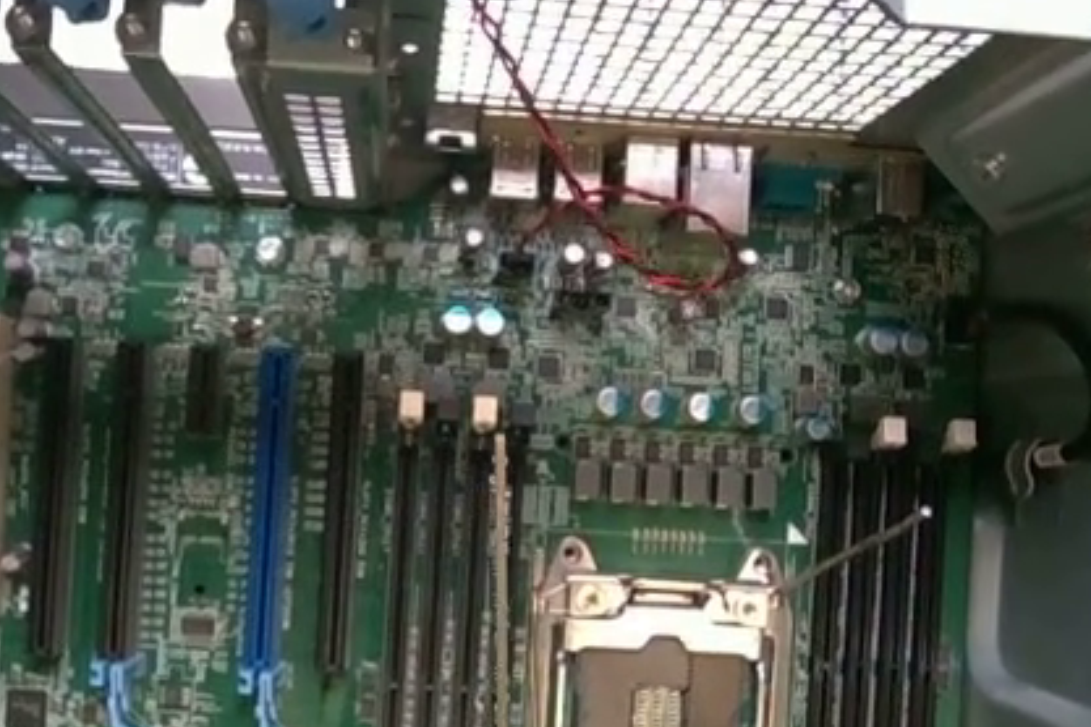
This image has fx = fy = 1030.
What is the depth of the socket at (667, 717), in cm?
30.4
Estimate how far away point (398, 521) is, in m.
0.299
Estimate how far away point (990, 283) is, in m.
0.304
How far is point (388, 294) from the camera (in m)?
0.302
